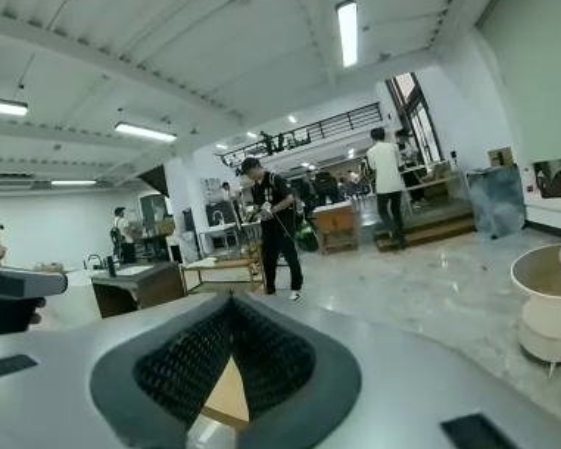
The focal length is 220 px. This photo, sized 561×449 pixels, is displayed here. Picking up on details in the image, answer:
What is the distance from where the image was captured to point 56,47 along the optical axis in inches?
34.28

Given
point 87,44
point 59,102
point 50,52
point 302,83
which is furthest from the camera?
point 302,83

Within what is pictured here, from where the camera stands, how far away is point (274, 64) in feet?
8.205

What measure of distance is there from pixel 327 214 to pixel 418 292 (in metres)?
1.936

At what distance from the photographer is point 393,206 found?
2.987 meters

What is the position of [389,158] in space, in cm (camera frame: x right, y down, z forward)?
(145.6, -82.1, 279.1)

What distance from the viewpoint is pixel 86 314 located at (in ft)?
6.673

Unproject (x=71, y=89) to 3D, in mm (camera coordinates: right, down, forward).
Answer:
(-2345, -1487, 1537)

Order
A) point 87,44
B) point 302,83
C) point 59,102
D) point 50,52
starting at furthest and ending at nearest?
point 302,83 > point 59,102 > point 87,44 > point 50,52

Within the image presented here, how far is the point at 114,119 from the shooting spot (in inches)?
100.28

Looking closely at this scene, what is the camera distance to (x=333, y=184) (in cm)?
434.6

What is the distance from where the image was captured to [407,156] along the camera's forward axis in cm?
369.8

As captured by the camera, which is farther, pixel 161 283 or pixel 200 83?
pixel 200 83

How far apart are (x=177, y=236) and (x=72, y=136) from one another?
2.830m

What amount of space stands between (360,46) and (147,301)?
12.543ft

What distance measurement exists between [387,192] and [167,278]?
2.759 meters

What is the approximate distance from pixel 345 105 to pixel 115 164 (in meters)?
5.729

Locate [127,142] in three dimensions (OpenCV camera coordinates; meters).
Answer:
(-2.868, -1.505, 3.373)

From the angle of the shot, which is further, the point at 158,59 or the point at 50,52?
the point at 158,59

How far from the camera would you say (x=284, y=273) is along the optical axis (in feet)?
10.569

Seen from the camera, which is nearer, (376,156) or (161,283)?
(161,283)

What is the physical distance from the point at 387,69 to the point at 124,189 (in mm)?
6370

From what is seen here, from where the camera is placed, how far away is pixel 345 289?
2413mm
